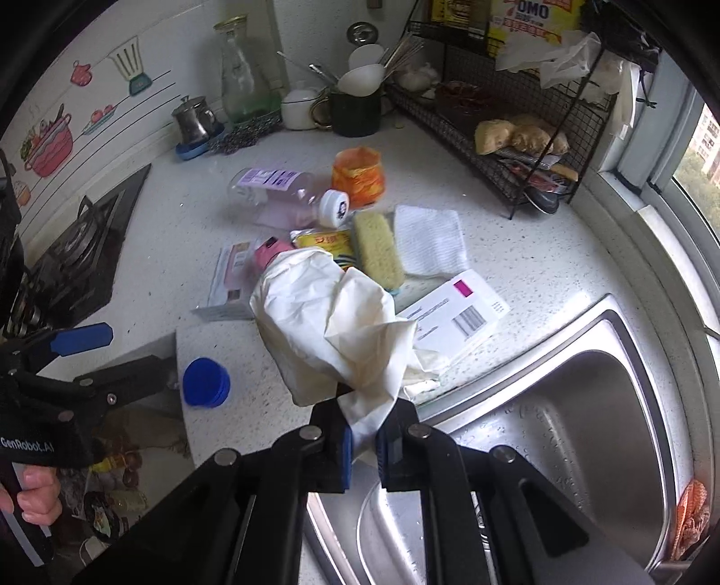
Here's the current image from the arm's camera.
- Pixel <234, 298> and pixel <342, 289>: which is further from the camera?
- Pixel <234, 298>.
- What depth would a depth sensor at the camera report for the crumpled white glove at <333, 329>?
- 10.1 centimetres.
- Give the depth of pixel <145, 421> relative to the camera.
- 53.2 centimetres.
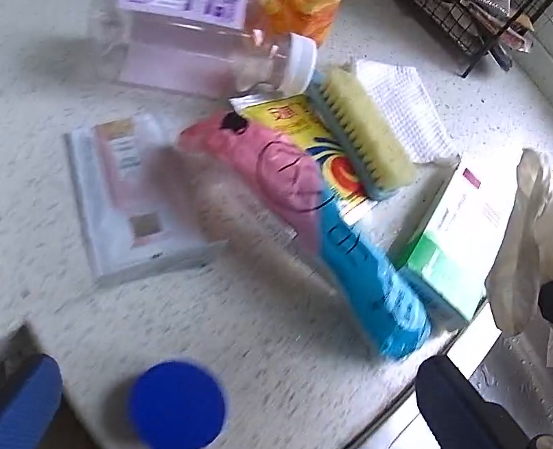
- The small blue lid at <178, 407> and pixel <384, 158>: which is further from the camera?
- Pixel <384, 158>.
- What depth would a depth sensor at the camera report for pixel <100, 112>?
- 23.0 centimetres.
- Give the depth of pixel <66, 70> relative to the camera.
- 23.4 centimetres.
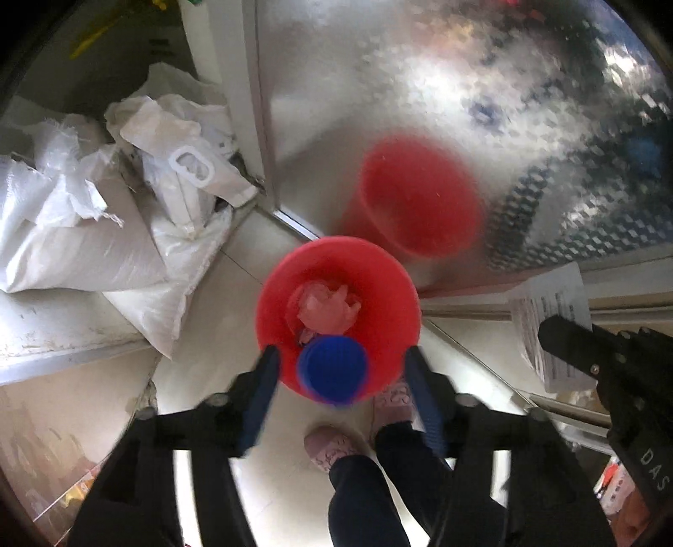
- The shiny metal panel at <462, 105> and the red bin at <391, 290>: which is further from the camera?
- The red bin.
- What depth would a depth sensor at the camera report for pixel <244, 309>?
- 53.2 centimetres.
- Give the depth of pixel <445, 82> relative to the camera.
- 9.4 centimetres.
